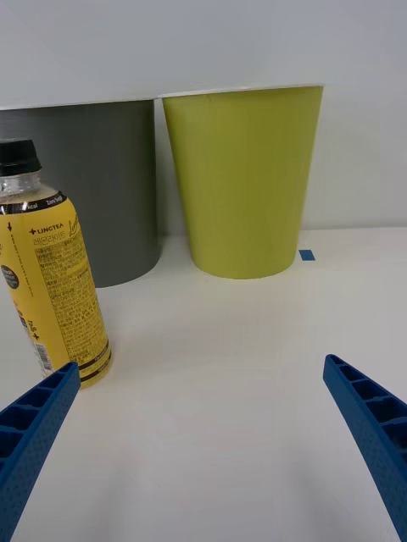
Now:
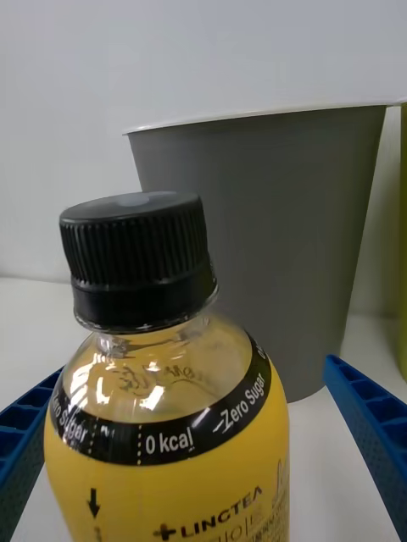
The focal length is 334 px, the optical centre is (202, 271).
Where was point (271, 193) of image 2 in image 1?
[85, 148]
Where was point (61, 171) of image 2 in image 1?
out of view
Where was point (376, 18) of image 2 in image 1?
[150, 41]
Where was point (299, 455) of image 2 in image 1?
[126, 302]
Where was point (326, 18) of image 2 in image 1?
[121, 36]
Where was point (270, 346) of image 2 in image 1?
[103, 245]
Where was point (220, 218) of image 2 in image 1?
[57, 164]
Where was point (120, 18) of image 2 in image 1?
out of view
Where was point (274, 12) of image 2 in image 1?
[85, 26]
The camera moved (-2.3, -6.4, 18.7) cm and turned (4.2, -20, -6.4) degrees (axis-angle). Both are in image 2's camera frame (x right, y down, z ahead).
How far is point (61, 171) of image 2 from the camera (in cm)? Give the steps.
Match in image 1: out of view, so can't triangulate
Depth by eye ≈ 47.2 cm
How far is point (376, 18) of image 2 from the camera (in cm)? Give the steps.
Match in image 1: (150, 41)
Lens distortion: small
With the camera's turn undone = (150, 41) rotated by (-4.2, 20, 6.4) degrees = (292, 74)
Disparity in x = 292 - 376 = -84 px
Pixels from centre = 292 - 202 = 90 px
Depth = (focal length · move right - pixels from centre · move ahead) / disparity = (334 · (-2.3) - 90 · 18.7) / (-84) = (-768.2 - 1683) / (-84) = -2451.2 / (-84) = 29.2 cm
